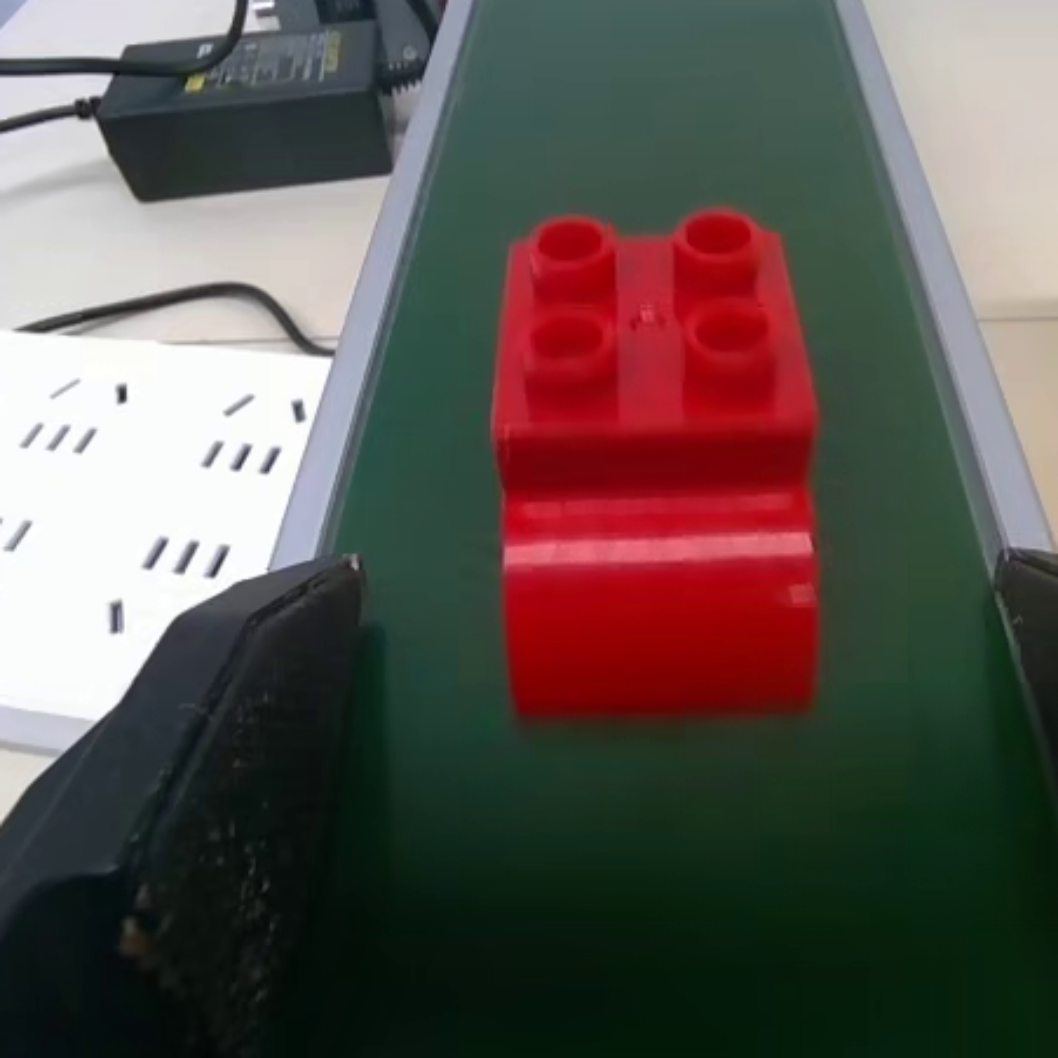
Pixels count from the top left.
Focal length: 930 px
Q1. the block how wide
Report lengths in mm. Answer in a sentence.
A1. The breadth of the block is about 32 mm.

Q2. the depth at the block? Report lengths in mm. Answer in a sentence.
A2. The depth of the block is 97 mm.

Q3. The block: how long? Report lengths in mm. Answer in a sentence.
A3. Measured along its longest side, the block is about 55 mm.

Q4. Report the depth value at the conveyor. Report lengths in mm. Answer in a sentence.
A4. The picture puts the conveyor at a depth of 176 mm.

